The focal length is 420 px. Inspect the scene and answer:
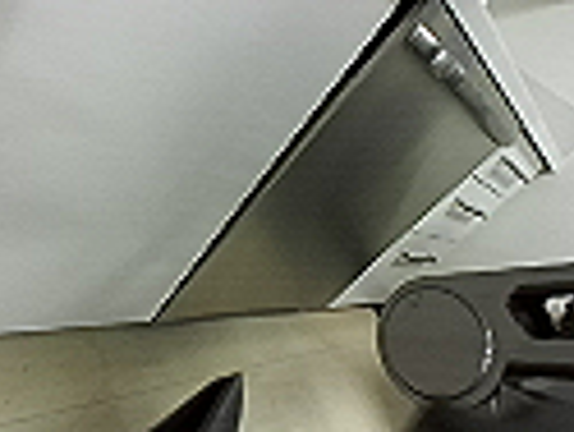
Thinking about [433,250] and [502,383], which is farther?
[433,250]

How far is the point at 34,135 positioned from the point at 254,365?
0.804 meters

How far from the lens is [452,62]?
62.3 centimetres

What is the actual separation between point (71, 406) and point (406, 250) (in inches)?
39.88

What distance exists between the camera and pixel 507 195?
146.6 centimetres

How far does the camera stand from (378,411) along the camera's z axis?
127.1cm

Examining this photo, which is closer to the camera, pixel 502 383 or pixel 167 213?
pixel 502 383

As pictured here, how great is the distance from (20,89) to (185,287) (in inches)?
18.92

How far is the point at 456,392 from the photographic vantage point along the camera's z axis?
14.92 inches

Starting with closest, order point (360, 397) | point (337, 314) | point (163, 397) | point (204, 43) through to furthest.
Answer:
point (204, 43), point (163, 397), point (360, 397), point (337, 314)

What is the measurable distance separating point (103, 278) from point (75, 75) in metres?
0.358

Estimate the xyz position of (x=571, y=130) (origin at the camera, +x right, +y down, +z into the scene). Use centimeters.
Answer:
(99.4, -29.7, 141.0)

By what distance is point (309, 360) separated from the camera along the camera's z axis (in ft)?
4.081

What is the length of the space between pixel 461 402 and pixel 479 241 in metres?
1.346

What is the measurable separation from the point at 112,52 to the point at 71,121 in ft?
0.310

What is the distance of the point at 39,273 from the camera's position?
0.615 m

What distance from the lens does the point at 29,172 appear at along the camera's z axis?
493 mm

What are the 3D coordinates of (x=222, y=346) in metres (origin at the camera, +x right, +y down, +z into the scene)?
(-0.162, 0.332, 1.061)

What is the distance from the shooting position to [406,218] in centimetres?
113.4

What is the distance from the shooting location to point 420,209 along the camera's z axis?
3.737 feet

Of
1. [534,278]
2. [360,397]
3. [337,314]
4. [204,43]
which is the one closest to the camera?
[534,278]

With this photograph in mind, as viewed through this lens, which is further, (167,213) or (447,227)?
(447,227)

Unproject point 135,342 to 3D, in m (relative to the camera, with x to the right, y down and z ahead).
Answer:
(-0.326, 0.273, 0.909)
